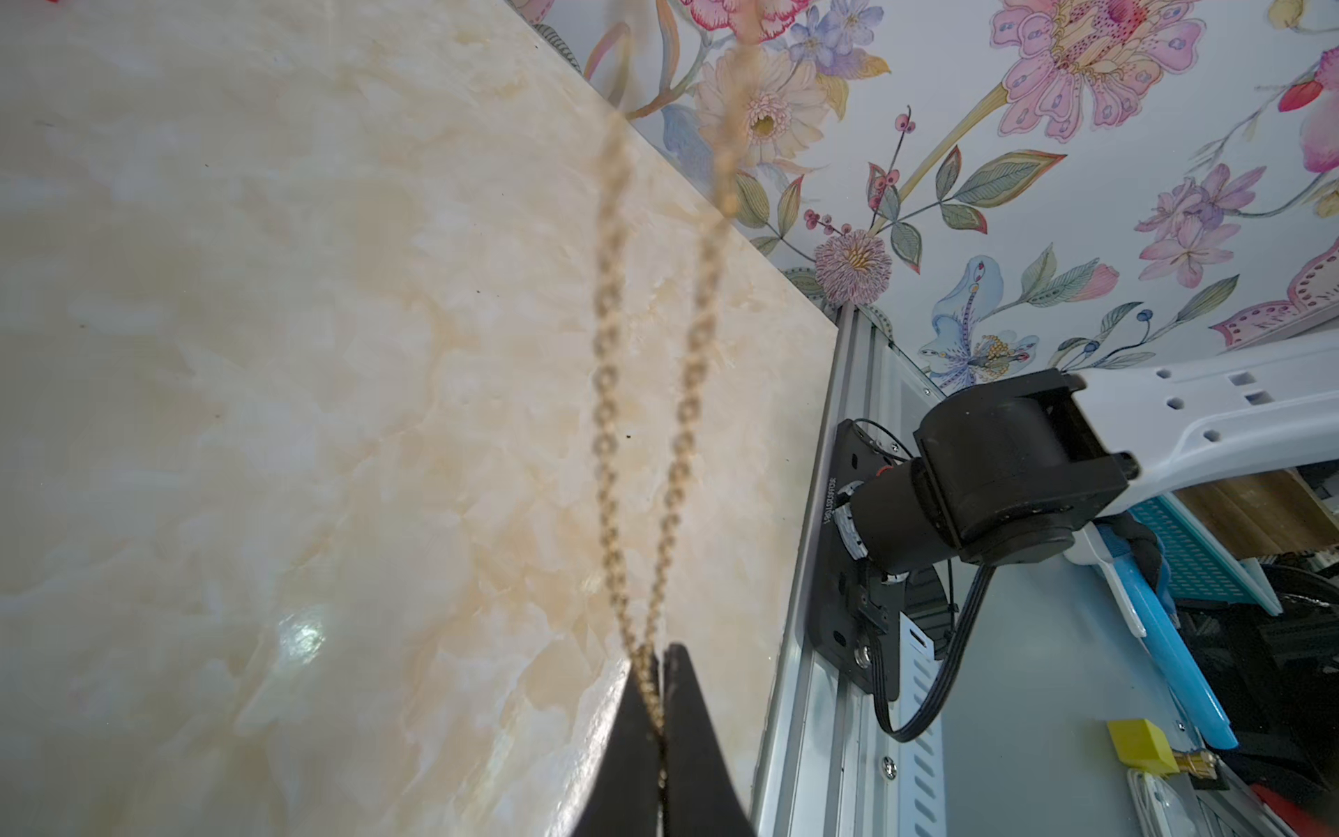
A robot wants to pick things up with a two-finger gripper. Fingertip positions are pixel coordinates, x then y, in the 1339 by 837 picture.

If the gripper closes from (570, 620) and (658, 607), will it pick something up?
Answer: No

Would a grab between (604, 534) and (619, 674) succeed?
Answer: Yes

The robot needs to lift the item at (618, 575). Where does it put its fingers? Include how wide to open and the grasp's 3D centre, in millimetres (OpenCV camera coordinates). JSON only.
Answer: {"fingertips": [[606, 520], [618, 693]], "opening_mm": 72, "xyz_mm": [-24, 84, 220]}

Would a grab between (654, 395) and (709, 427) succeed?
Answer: Yes

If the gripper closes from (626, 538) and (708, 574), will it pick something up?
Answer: No

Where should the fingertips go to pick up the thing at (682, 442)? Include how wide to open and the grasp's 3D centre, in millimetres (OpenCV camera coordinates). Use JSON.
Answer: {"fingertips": [[653, 455], [698, 479]], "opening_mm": 33, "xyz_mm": [8, 34, 282]}

